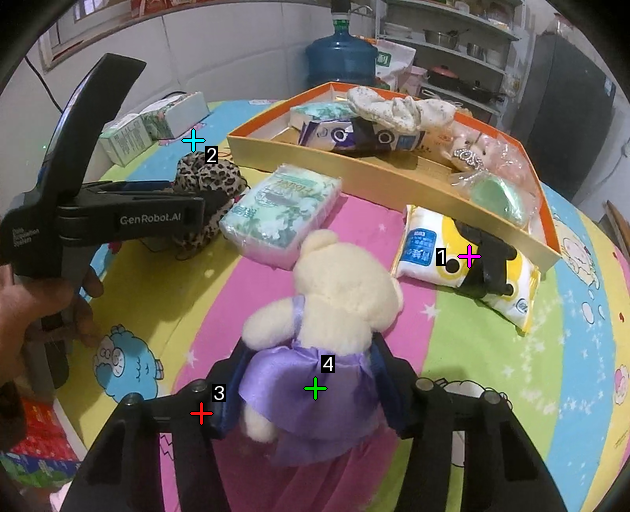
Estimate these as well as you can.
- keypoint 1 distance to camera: 11.2cm
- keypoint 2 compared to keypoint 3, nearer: Keypoint 3
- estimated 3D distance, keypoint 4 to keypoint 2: 33.7cm
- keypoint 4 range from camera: 8.0cm
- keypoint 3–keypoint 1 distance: 14.3cm
